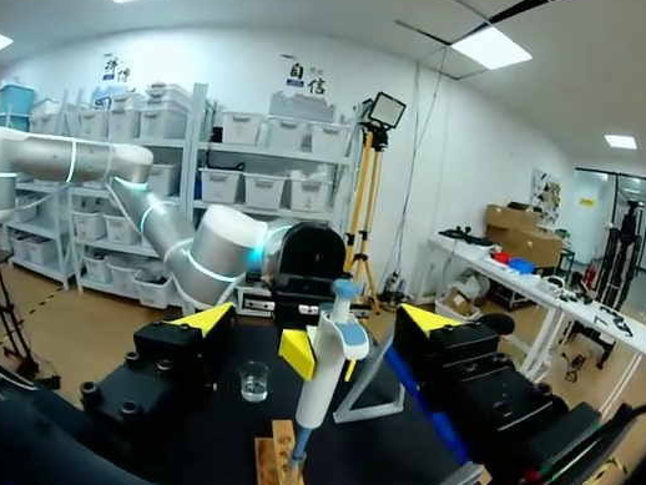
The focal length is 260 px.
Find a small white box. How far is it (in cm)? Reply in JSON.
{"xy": [265, 190], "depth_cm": 174.1}
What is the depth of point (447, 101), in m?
2.582
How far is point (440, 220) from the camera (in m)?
2.798
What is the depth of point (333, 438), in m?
0.389
